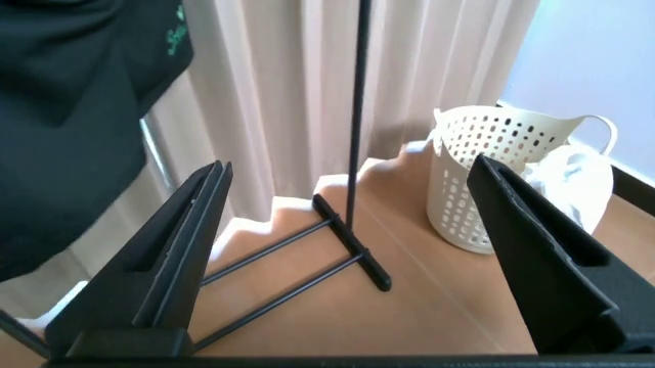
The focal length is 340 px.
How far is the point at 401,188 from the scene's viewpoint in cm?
128.3

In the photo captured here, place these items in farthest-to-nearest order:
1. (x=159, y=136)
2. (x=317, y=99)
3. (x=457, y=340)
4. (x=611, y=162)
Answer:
1. (x=611, y=162)
2. (x=317, y=99)
3. (x=457, y=340)
4. (x=159, y=136)

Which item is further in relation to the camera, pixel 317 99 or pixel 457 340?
pixel 317 99

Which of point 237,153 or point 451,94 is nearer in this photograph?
point 237,153

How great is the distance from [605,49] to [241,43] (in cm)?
120.0

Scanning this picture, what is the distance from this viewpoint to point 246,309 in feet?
3.090

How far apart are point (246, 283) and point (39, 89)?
2.536ft

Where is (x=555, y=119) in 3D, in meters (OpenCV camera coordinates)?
(0.699, -0.194, 1.008)

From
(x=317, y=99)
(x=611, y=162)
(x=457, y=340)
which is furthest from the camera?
(x=611, y=162)

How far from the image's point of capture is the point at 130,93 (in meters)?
0.459

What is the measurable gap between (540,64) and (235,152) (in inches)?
48.34

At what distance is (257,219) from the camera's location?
112.6 centimetres

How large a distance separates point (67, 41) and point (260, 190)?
0.707 meters

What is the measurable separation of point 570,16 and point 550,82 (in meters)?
0.233

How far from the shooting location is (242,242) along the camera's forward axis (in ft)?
3.647

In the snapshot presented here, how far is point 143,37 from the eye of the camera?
0.491 meters

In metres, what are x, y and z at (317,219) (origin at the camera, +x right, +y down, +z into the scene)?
(-0.023, 0.127, 1.178)

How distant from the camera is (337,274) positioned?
101.9 centimetres

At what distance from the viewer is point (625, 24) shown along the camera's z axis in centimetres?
106.0

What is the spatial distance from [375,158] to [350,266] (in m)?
0.491

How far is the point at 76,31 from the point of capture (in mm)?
363

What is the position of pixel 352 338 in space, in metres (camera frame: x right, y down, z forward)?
(0.074, 0.411, 0.879)
